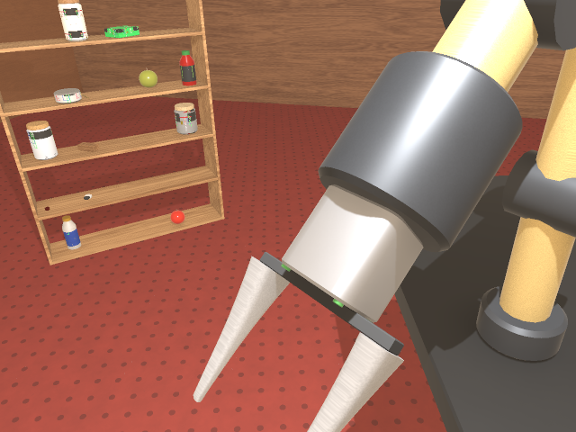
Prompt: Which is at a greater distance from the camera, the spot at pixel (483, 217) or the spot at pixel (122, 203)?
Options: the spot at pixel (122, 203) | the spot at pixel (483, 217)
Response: the spot at pixel (122, 203)

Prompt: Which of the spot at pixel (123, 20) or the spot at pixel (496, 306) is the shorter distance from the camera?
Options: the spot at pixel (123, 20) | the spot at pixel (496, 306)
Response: the spot at pixel (496, 306)

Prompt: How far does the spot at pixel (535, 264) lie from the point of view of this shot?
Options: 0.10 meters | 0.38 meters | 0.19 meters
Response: 0.38 meters

